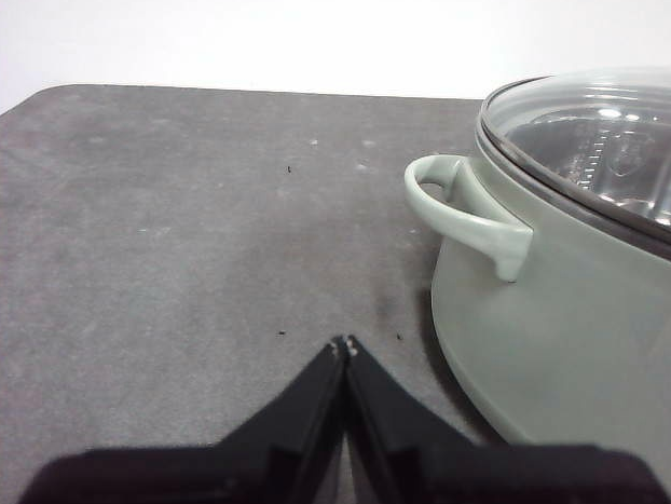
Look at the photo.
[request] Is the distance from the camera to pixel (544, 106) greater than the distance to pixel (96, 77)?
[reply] no
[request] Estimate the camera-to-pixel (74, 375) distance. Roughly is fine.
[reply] It's roughly 272 millimeters from the lens.
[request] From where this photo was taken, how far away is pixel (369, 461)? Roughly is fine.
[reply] It's 88 millimeters away.
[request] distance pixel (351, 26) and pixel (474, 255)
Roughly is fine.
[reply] Just about 589 millimeters.
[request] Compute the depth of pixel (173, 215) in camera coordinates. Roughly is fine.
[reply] I'd estimate 420 millimeters.
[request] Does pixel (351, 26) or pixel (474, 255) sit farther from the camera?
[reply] Pixel (351, 26) sits farther back.
